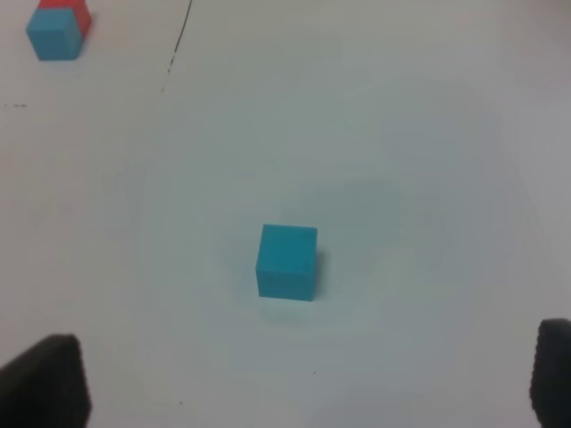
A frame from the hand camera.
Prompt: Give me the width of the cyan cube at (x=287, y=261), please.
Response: 0.043 metres.

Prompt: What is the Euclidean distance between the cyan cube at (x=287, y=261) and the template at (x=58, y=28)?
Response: 0.395 metres.

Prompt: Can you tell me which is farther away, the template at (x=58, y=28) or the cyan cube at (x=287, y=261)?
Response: The template.

